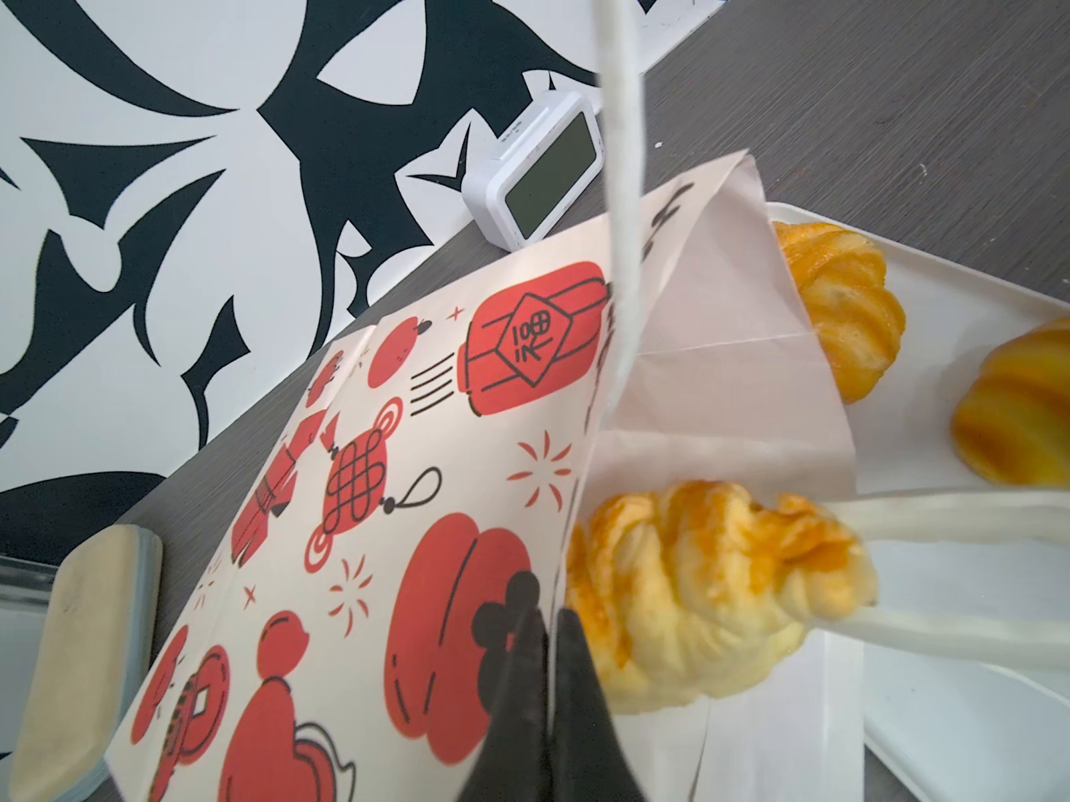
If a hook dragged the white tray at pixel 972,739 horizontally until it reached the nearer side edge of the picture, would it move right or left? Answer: Right.
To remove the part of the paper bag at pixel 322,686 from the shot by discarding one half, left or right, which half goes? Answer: Left.
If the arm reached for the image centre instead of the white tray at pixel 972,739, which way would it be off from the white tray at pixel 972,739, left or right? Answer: Left.
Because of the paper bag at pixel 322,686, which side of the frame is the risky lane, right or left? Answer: Left.
